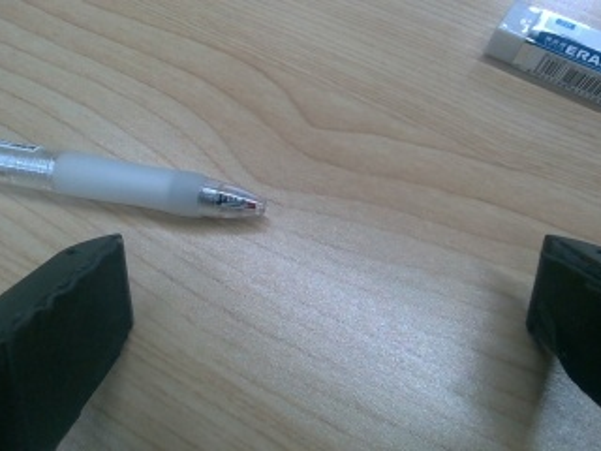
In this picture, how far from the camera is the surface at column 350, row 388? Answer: 9.1 centimeters
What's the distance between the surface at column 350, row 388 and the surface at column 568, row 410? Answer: 4.8 centimeters
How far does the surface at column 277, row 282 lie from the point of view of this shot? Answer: 10.1 centimeters
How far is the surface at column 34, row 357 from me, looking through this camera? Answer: 5.6 centimeters
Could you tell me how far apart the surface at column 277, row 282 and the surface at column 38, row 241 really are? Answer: 6.4 centimeters
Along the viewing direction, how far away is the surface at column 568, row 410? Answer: 9.0 centimeters
